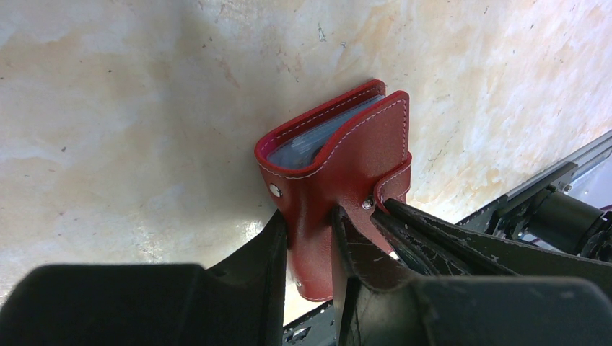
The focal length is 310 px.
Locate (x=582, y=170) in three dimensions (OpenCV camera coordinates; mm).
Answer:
(431, -4, 491)

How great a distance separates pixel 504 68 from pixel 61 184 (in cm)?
24.5

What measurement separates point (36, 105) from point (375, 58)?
12.1 centimetres

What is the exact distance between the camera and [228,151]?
11.9 centimetres

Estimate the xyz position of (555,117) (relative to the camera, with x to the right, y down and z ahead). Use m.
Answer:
(0.248, -0.057, 0.313)

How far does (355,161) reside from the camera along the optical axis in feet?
0.433

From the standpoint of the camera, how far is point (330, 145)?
116 millimetres

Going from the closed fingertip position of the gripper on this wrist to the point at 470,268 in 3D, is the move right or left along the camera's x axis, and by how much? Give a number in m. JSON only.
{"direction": "right", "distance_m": 0.056}

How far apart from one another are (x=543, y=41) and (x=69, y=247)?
299 mm

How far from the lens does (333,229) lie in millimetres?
128

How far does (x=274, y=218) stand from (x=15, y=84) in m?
0.087

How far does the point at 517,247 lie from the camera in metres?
0.107

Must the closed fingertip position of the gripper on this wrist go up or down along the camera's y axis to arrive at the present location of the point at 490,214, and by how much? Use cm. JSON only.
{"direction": "down", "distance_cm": 2.6}

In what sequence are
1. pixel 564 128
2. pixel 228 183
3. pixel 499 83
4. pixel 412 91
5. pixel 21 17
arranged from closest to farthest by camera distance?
pixel 21 17
pixel 228 183
pixel 412 91
pixel 499 83
pixel 564 128

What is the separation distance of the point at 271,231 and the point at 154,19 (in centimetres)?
7.4

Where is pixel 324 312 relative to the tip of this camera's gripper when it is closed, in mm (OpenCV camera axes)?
(10, 82, 76)

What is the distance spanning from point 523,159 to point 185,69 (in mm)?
342

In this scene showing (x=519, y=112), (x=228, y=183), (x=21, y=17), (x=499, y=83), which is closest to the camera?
(x=21, y=17)

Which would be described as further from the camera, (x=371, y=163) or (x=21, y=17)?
(x=371, y=163)

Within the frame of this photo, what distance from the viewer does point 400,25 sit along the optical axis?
13.8cm

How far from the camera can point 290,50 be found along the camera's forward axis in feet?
0.372

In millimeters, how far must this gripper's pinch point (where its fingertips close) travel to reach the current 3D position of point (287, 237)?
17

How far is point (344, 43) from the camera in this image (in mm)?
125

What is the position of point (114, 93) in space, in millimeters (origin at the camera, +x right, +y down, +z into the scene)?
(-56, -23, 89)

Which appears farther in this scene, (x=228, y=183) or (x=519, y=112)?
(x=519, y=112)

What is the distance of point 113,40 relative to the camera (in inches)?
3.25

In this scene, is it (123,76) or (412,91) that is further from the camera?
(412,91)
